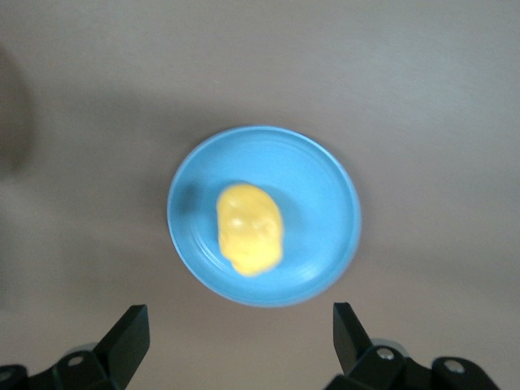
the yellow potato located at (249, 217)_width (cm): 6.2
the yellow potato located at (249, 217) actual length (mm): 91
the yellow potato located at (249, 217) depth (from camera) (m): 0.292
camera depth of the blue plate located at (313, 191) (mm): 322
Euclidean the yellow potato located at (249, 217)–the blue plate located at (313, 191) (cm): 7.5
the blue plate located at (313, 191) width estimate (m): 0.199
